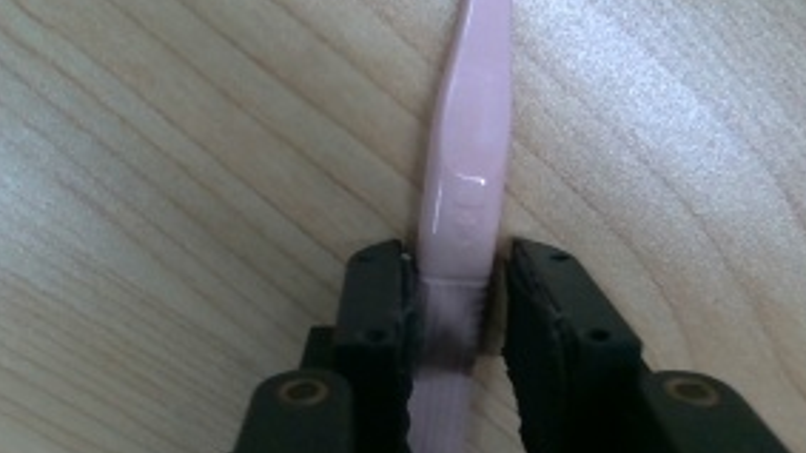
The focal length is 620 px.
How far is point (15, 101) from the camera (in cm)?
10.0
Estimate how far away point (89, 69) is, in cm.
9.8
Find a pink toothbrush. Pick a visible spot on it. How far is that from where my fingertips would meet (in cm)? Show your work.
Where the fingertips would meet: at (452, 292), depth ≈ 11.2 cm
Pink toothbrush: at (468, 135), depth ≈ 8.8 cm
Ahead = object depth − fingertip depth = 8.8 − 11.2 = -2.4 cm
Right of the fingertips ≈ 0.0 cm
Down from the fingertips ≈ -2.4 cm
Distance = √(ahead² + right² + down²) = √((-2.4)² + 0.0² + (-2.4)²) = 3.4 cm
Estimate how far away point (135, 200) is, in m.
0.105
